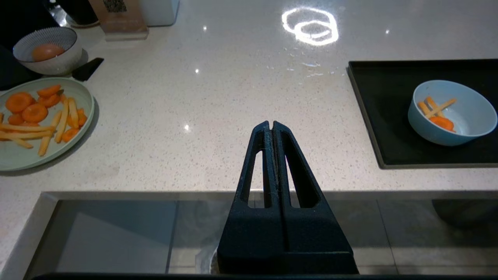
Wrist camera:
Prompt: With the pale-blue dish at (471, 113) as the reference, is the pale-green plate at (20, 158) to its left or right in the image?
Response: left

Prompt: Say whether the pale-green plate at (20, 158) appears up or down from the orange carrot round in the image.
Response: down

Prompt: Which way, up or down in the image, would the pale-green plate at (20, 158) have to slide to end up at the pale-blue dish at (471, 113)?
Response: up

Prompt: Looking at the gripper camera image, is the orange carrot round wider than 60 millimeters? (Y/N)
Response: N

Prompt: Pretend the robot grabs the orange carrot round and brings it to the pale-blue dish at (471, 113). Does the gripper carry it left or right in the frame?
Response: right

